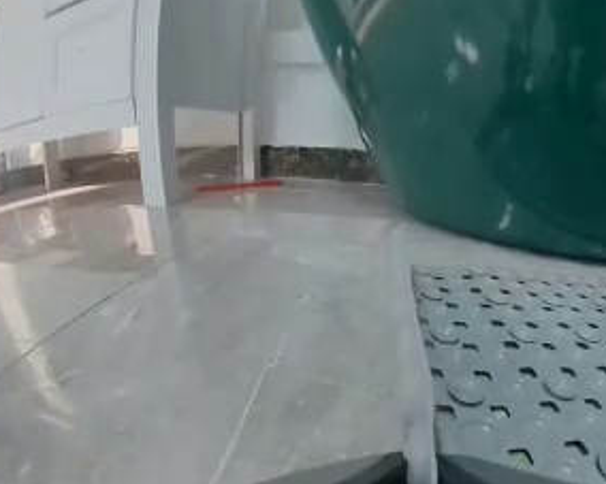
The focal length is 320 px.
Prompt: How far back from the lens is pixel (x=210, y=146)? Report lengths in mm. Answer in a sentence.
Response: Pixel (x=210, y=146) appears at a camera distance of 1095mm.

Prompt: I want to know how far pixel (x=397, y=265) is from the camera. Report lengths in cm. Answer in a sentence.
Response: In camera coordinates, pixel (x=397, y=265) has a depth of 28.7cm.

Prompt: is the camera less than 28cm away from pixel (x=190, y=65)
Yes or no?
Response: no

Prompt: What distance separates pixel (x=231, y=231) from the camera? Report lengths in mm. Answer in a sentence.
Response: From where the picture was taken, pixel (x=231, y=231) is about 440mm away.

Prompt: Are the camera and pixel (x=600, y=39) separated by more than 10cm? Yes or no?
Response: yes

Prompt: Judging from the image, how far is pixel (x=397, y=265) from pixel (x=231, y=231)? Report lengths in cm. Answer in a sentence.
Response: Measured in 3D, the distance from pixel (x=397, y=265) to pixel (x=231, y=231) is 23.7cm.

